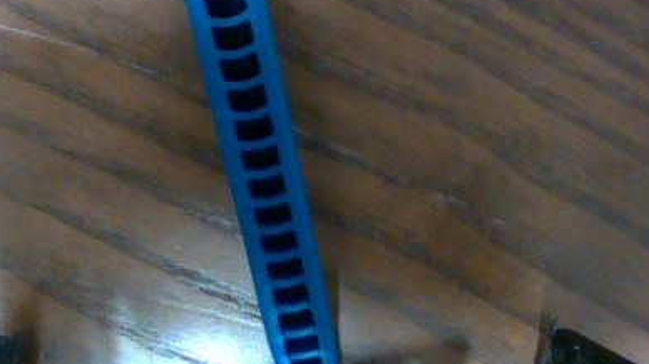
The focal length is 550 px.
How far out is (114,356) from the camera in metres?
0.095

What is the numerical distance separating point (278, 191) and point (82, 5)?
4.2cm

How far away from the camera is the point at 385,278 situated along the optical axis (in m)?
0.097

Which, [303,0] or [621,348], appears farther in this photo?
[621,348]

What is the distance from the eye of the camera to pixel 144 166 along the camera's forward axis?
0.087 meters

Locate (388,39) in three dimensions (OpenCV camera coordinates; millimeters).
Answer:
(10, -22, 86)

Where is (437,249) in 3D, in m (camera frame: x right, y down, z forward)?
(0.019, 0.012, 0.096)

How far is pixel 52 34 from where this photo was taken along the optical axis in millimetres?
80

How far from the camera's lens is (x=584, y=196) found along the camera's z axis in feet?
0.316

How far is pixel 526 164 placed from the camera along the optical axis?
9.4cm

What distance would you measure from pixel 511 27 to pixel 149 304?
76 millimetres

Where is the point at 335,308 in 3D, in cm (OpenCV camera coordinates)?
(0.2, 2.2, 9.7)

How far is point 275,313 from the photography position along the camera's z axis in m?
0.086

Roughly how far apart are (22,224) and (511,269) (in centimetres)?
8.5

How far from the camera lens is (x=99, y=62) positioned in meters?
0.082

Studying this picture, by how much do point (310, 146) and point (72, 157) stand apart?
0.039 meters

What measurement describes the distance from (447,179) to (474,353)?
33 millimetres

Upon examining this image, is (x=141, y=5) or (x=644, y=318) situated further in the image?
(x=644, y=318)

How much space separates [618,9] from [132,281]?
91 millimetres

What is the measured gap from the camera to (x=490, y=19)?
0.087 metres
